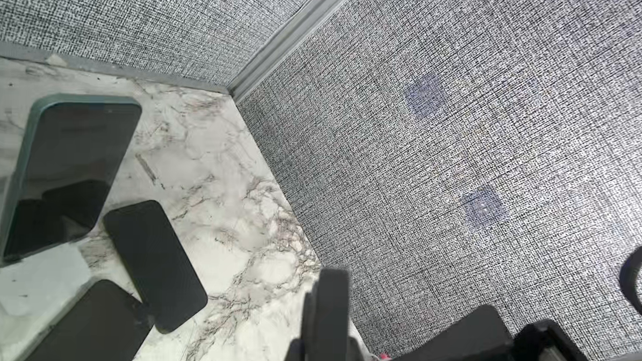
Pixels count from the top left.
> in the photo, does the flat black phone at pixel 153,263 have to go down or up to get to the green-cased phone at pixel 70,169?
Up.
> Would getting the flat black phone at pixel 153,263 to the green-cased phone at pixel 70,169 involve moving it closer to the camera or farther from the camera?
Closer.
